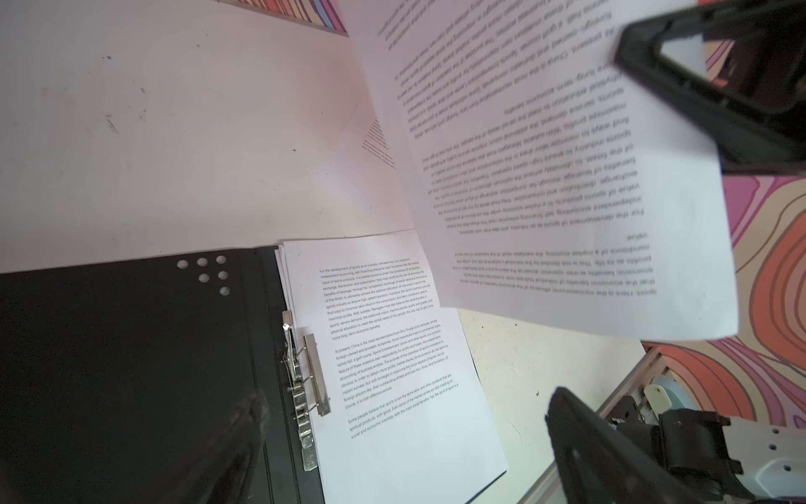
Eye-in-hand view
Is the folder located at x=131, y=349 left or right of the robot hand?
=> left
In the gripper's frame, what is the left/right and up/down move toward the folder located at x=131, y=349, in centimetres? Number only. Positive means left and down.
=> [+21.5, +8.0]
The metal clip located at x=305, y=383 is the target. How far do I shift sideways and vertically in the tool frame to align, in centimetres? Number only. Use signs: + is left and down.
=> [+9.4, +14.4]
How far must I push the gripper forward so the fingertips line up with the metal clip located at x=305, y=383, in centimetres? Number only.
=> 12.9
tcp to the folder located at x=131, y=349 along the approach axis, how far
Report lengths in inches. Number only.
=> 4.2
